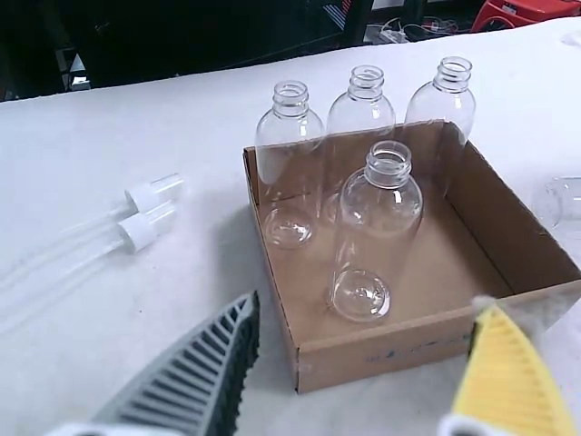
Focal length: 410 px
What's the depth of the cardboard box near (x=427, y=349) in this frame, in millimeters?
I'd say 256 mm.
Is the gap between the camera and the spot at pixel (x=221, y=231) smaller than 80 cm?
yes
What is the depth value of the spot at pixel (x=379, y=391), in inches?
Roughly 10.5 in.
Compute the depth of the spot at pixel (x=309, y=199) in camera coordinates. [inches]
It's roughly 12.6 in from the lens.
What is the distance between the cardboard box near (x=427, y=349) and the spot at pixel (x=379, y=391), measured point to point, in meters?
0.042 m or so.
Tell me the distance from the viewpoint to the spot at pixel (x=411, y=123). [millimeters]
I'd say 320 mm.
